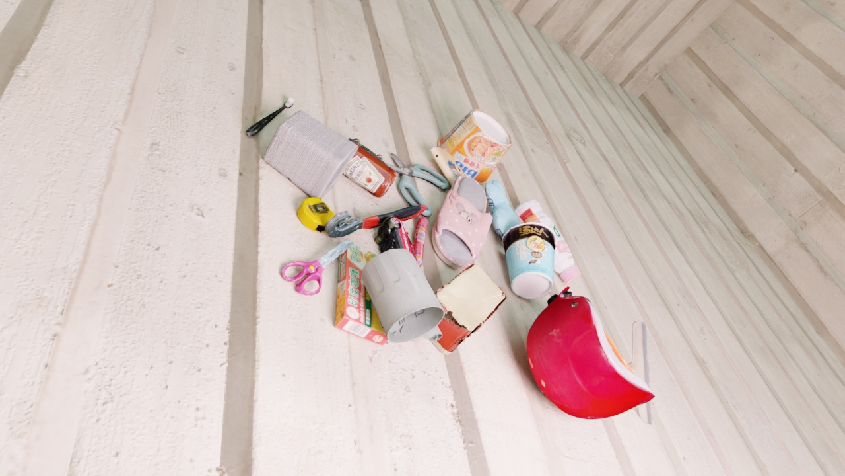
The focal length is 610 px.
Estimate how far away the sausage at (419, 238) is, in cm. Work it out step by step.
Edges: (425, 216), (419, 265)
Real span parallel to the image plane ≈ 8.6 cm
Apparent span = √((425 − 419)² + (265 − 216)²) = 49 px
Depth = focal length × real span / apparent span = 610 × 8.6 / 49 = 107.1 cm
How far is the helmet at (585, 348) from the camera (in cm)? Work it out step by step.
Edges: (550, 298), (628, 410)
Real span parallel to the image plane ≈ 22.3 cm
Apparent span = √((628 − 550)² + (410 − 298)²) = 136 px
Depth = focal length × real span / apparent span = 610 × 22.3 / 136 = 100.0 cm
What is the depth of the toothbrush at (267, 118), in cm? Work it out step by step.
Edges: (246, 135), (294, 99)
Real span parallel to the image plane ≈ 10.4 cm
Apparent span = √((294 − 246)² + (135 − 99)²) = 60 px
Depth = focal length × real span / apparent span = 610 × 10.4 / 60 = 105.7 cm
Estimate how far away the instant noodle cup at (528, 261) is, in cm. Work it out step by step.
Edges: (529, 222), (529, 299)
Real span parallel to the image plane ≈ 14.9 cm
Apparent span = 299 − 222 = 77 px
Depth = focal length × real span / apparent span = 610 × 14.9 / 77 = 118.0 cm
